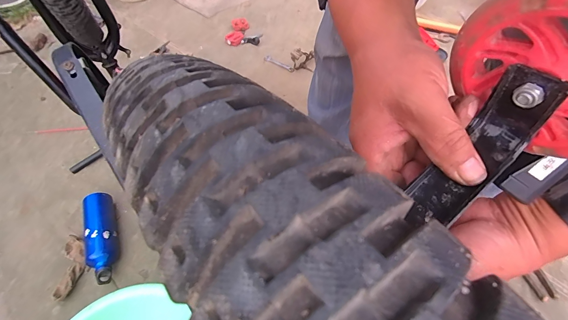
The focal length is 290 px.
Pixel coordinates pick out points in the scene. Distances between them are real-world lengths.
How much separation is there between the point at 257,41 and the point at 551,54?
125.4 centimetres

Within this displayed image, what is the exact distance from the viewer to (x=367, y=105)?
20.2 cm

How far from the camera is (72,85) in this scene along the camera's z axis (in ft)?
0.983

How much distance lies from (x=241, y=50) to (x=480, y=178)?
122.5 cm

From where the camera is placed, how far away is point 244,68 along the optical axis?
3.977 feet

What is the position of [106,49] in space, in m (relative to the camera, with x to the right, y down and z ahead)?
(-0.441, -0.274, 0.726)

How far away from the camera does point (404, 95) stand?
182 mm

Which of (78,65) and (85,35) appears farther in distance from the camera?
(85,35)

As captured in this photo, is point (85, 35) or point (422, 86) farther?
point (85, 35)

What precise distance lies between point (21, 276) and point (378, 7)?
98.7 cm

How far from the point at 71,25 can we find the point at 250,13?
105.7 centimetres

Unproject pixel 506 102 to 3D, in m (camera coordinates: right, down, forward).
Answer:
(0.137, -0.036, 0.180)

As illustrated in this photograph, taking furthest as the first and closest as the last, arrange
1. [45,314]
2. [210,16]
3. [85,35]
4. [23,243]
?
[210,16] → [23,243] → [45,314] → [85,35]

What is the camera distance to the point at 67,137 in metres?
1.036

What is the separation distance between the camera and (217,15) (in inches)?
58.21

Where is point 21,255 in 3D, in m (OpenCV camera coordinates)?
(-0.694, 0.253, 0.772)

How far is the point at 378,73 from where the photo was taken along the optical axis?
7.72 inches

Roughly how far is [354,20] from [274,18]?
1310 millimetres

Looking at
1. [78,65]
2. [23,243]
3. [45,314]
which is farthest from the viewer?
[23,243]

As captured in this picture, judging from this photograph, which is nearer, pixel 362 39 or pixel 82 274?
pixel 362 39

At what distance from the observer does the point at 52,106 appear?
115.5 cm

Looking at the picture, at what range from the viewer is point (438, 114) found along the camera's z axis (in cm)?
17.5

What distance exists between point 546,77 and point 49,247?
1022mm
